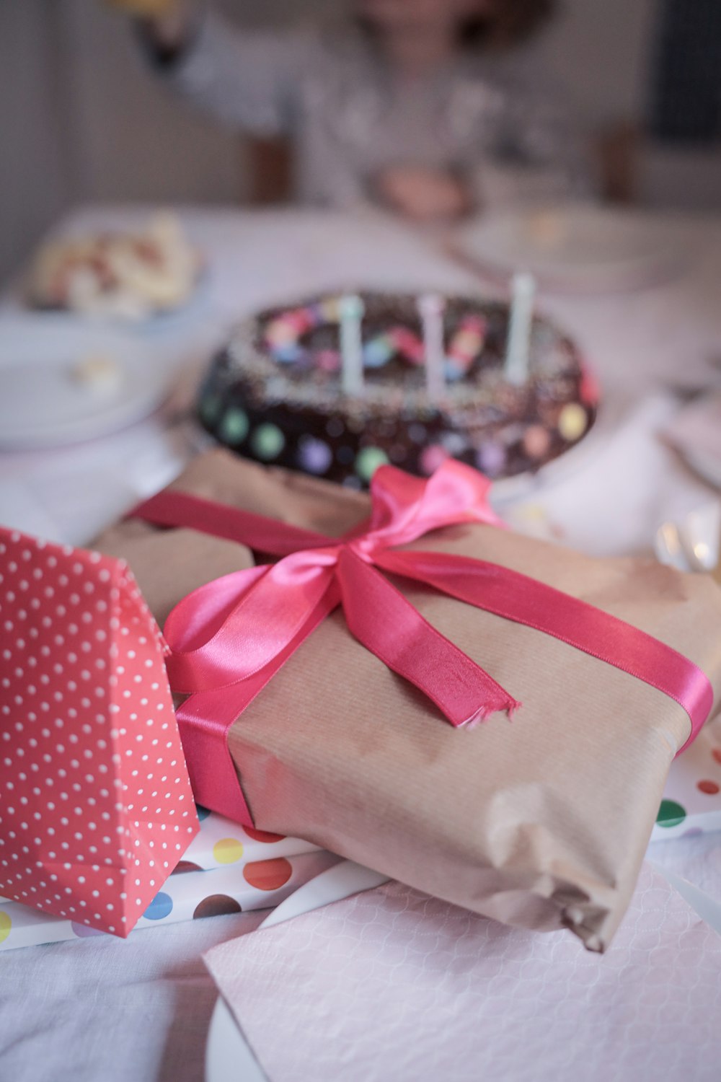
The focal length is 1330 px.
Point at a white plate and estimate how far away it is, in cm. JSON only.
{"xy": [573, 247], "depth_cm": 111.0}
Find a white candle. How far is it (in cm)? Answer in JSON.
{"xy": [520, 329], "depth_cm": 84.0}
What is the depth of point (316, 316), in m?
0.879
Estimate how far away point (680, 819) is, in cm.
61.7
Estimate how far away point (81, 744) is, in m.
0.553
